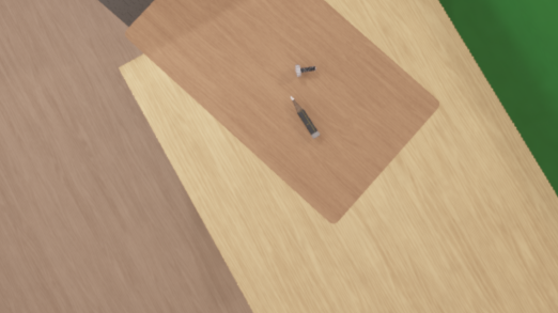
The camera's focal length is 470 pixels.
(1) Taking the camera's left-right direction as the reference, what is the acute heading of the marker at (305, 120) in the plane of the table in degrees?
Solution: 57
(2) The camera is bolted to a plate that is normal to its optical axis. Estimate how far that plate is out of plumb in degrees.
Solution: 89
